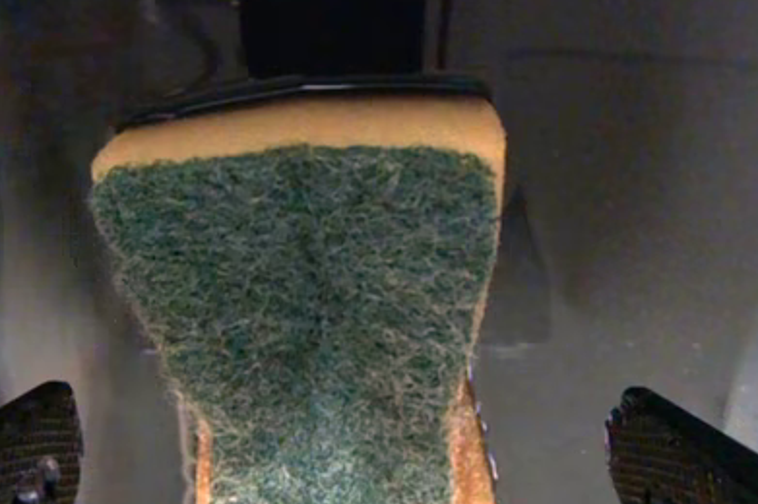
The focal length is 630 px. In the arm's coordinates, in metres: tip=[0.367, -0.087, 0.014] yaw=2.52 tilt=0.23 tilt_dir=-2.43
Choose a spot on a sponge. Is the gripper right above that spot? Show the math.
Sponge: at (295, 214)
Going straight down, the gripper lands at: (338, 418)
Gap right in the image ≈ -0.006 m
Gap up in the image ≈ 0.035 m
Image right, in the arm's axes = (cos(yaw), sin(yaw)) = (cos(2.52), sin(2.52)) = (-0.813, 0.582)
Image up, in the arm's axes = (-sin(yaw), cos(yaw)) = (-0.582, -0.813)
Move = gap right * image right + gap up * image up = -0.006 * (-0.813, 0.582) + 0.035 * (-0.582, -0.813) = (-0.015, -0.032) m
Goal = tip + move = (0.367, -0.087) + (-0.015, -0.032) = (0.352, -0.119) m
Length of the move = sqrt((-0.015)^2 + (-0.032)^2) = 0.035 m
Lined up (within 0.02 m)? 0.035 >= 0.02, so no
